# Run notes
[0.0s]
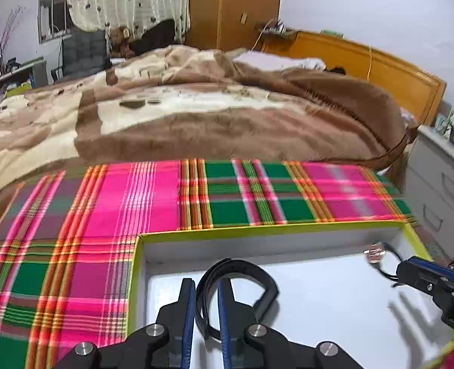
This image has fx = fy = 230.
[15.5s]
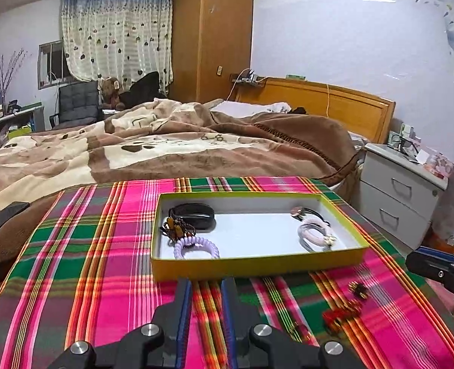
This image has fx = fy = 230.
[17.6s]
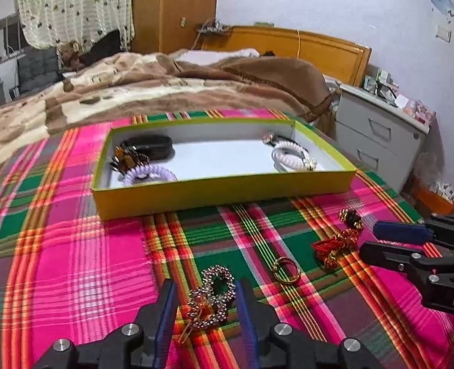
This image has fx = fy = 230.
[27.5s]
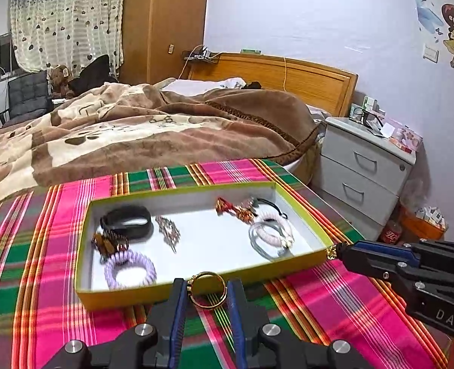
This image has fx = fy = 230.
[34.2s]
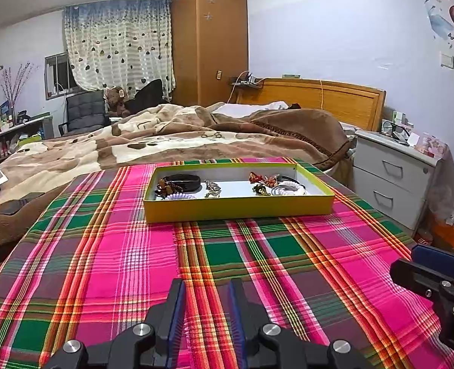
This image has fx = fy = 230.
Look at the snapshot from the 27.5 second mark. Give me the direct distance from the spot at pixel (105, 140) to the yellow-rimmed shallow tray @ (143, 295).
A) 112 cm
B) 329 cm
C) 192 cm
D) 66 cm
D) 66 cm
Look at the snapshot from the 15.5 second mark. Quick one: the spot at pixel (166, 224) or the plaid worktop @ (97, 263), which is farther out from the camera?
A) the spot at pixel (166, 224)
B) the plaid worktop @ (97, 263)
A) the spot at pixel (166, 224)
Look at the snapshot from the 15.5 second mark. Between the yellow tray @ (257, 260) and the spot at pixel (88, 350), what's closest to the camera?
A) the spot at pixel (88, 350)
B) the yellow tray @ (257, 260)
A) the spot at pixel (88, 350)
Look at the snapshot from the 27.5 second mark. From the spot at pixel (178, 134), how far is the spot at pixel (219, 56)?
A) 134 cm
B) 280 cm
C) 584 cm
A) 134 cm
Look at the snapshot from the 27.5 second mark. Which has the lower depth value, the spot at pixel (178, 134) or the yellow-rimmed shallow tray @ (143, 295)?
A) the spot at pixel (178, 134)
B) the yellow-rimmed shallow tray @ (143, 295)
B) the yellow-rimmed shallow tray @ (143, 295)
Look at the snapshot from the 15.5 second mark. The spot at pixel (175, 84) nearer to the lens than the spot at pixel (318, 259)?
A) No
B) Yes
A) No
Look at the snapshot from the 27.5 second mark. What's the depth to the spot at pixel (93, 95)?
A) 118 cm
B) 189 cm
A) 118 cm
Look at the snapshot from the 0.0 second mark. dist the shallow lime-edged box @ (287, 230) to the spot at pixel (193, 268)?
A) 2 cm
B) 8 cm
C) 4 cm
B) 8 cm
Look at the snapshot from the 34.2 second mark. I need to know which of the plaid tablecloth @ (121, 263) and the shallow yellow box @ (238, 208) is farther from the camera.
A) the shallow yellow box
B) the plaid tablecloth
A) the shallow yellow box
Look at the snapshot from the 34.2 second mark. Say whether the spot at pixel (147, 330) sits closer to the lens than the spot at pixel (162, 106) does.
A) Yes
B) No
A) Yes
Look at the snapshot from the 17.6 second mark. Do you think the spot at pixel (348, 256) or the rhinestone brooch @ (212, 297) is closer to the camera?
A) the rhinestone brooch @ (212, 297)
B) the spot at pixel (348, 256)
A) the rhinestone brooch @ (212, 297)
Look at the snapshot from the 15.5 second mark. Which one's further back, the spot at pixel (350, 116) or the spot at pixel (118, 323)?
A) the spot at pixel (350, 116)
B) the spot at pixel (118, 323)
A) the spot at pixel (350, 116)
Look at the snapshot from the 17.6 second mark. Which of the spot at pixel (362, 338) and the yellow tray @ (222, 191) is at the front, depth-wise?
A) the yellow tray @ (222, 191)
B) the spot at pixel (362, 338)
B) the spot at pixel (362, 338)
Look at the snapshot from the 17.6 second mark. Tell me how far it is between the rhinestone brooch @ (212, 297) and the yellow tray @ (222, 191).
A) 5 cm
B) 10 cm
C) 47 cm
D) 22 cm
B) 10 cm
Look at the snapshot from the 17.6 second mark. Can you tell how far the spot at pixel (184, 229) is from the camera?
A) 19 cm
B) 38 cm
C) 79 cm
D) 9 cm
A) 19 cm
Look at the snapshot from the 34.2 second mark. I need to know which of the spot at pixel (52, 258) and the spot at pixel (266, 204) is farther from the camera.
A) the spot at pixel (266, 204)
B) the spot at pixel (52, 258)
A) the spot at pixel (266, 204)
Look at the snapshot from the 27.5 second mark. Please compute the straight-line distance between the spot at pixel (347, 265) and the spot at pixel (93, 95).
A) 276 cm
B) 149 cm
B) 149 cm
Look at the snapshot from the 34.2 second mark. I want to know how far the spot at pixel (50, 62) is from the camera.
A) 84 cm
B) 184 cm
B) 184 cm
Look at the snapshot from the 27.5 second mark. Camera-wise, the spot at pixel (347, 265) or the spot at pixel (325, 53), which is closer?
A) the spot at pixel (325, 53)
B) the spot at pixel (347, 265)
B) the spot at pixel (347, 265)
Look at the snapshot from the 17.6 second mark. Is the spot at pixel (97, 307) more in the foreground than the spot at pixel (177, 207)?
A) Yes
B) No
A) Yes
